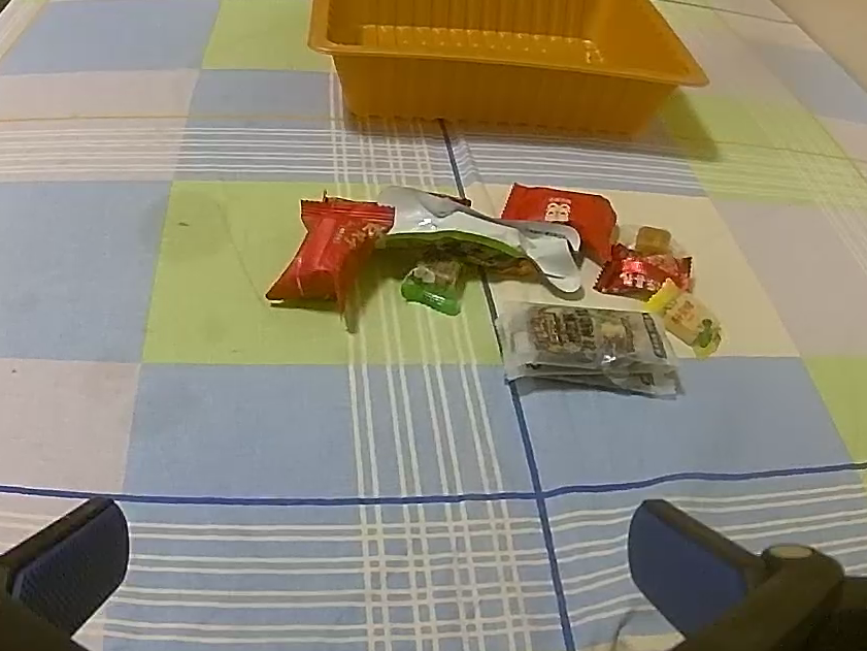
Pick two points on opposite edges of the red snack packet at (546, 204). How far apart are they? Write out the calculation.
Physical span ≈ 6.7 cm
Opposite edges: (511, 188), (612, 235)
Apparent span = √((612 - 511)² + (235 - 188)²) = 111 px
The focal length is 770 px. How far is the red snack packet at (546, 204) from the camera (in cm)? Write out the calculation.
Depth = focal length × physical span / apparent span = 770 × 6.7 / 111 = 46.5 cm
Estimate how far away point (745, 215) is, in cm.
47.9
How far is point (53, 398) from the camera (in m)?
0.33
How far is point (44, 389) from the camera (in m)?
0.34
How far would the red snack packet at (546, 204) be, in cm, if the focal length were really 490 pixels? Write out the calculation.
Depth = focal length × physical span / apparent span = 490 × 6.7 / 111 = 29.6 cm
